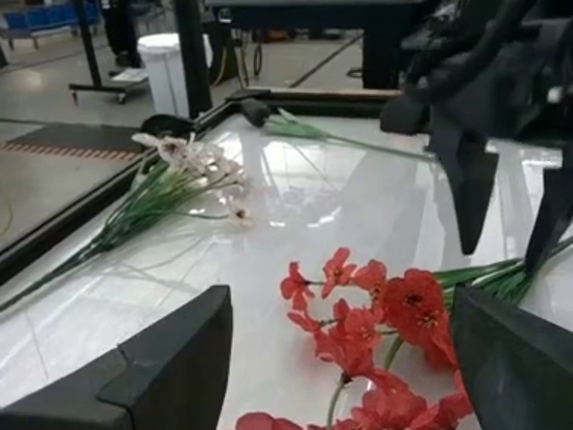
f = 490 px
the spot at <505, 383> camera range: 8.1 centimetres
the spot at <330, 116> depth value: 74.4 centimetres
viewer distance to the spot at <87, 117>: 387.8 centimetres
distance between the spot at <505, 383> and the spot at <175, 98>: 344.3 centimetres
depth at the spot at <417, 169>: 54.9 centimetres
